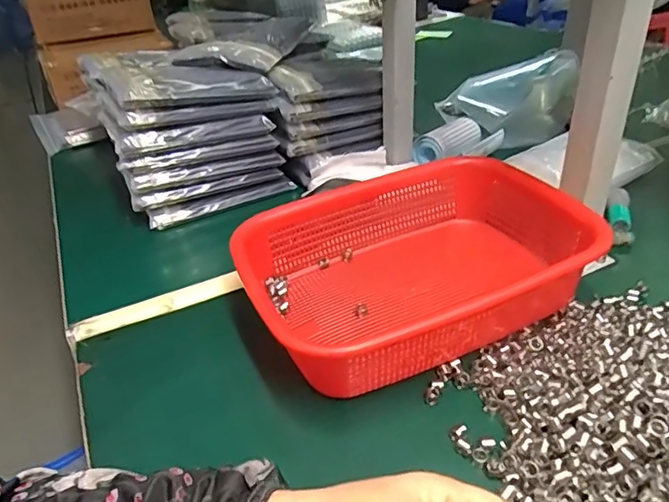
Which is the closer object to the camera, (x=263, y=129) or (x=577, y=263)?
(x=577, y=263)

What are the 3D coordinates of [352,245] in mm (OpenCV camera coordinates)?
(18, -6, 545)

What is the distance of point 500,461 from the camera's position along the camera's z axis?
33.8 cm

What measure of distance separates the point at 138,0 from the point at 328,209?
1.107m

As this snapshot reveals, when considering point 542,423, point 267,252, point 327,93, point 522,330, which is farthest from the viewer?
point 327,93

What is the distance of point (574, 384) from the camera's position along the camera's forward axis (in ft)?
1.184

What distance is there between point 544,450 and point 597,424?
3.7 cm

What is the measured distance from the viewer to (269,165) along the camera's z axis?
0.694 metres

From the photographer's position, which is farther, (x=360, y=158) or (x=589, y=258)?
(x=360, y=158)

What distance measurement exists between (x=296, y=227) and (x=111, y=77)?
375 mm

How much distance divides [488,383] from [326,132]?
418 mm

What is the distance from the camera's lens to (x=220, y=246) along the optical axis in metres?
0.710

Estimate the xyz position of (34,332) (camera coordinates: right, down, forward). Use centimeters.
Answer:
(-122.4, 33.1, 215.6)

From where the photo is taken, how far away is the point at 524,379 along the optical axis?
38.1cm

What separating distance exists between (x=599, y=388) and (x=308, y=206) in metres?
0.291

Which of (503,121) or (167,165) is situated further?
(503,121)

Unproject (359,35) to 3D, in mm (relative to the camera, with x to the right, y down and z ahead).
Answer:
(73, -636, 1560)

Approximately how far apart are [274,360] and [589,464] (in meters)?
0.231

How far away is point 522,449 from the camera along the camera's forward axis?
339 millimetres

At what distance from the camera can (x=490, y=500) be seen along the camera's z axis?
25.9cm

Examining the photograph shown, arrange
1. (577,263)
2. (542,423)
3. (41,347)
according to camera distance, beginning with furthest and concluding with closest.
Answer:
(41,347) → (577,263) → (542,423)

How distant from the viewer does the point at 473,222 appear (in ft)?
1.855

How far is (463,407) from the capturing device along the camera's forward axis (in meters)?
0.387
